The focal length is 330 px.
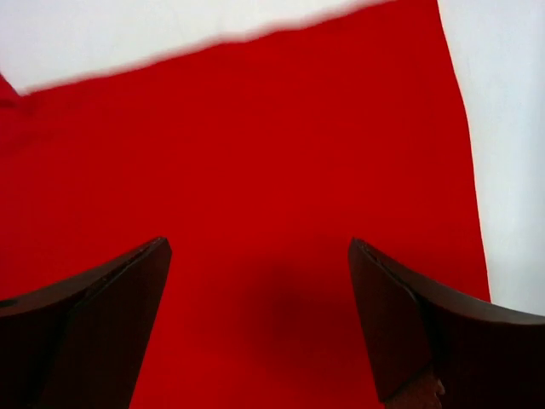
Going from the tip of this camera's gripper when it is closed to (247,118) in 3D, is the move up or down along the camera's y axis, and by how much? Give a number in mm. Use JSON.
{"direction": "up", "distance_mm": 90}

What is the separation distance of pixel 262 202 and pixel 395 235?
102 mm

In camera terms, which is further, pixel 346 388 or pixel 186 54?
pixel 186 54

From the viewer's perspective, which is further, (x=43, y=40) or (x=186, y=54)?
(x=43, y=40)

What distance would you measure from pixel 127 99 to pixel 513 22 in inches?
12.08

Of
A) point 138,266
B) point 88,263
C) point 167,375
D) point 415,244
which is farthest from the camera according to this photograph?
point 88,263

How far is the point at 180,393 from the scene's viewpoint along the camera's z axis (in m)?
0.262

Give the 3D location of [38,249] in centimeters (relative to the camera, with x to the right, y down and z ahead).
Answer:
(-21.3, 3.6, 30.0)

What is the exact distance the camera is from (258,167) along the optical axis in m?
0.264

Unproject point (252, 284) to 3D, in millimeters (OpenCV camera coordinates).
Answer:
(-16, 57, 257)

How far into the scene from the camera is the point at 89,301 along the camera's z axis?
85mm

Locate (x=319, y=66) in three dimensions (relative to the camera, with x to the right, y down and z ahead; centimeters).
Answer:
(3.7, -11.2, 25.9)

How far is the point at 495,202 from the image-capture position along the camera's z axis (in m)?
0.228

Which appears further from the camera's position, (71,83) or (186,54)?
(71,83)

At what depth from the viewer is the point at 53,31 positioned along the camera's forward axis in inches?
12.50

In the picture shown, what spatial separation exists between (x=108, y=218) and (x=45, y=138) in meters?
0.104

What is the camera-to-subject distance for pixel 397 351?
95mm

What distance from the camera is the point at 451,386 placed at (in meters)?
0.068

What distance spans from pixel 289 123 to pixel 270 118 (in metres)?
0.016

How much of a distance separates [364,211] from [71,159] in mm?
260

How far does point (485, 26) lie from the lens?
0.238 m

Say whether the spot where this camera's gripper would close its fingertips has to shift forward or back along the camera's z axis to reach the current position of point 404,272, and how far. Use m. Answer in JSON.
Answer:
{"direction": "back", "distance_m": 0.046}

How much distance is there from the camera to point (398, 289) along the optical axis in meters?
0.093

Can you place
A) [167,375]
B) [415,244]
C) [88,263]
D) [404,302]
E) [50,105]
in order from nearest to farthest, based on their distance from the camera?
[404,302], [415,244], [167,375], [88,263], [50,105]

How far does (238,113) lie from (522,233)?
0.223 meters

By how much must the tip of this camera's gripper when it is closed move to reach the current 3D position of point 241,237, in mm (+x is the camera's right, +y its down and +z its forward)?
(-18, 5, 112)

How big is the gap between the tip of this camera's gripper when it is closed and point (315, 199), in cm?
11.3
